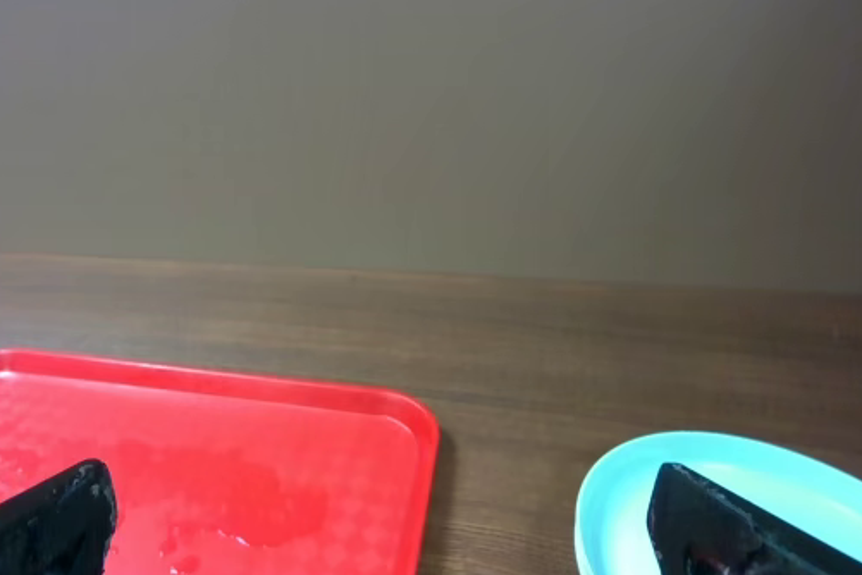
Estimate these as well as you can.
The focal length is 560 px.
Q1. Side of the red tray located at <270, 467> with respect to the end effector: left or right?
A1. Left

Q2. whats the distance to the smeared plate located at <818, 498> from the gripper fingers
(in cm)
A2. About 33.2 cm

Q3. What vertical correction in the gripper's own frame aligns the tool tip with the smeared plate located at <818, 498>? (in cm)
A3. 16.4 cm down

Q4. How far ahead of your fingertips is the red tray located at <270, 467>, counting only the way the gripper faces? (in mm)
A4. About 206 mm

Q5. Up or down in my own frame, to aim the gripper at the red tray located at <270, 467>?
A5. Down

